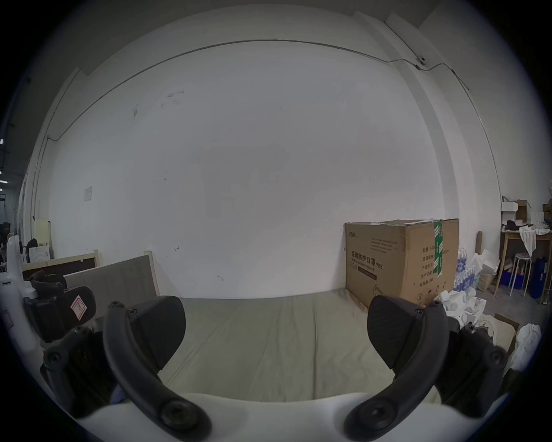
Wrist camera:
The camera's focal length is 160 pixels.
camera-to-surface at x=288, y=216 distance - 43 inches
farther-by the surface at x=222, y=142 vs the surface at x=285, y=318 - 11 inches
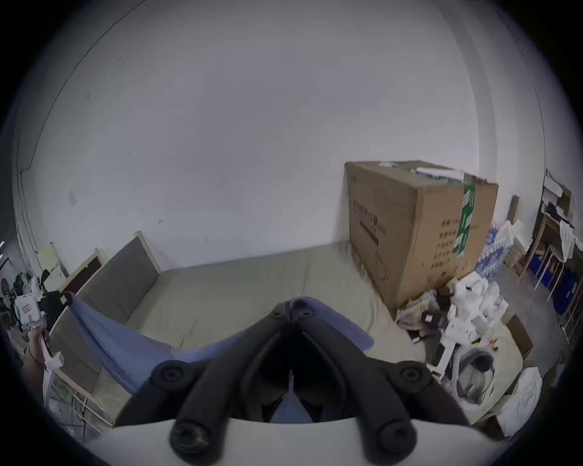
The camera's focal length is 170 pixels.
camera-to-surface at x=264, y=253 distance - 45 inches
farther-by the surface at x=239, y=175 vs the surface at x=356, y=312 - 11 inches
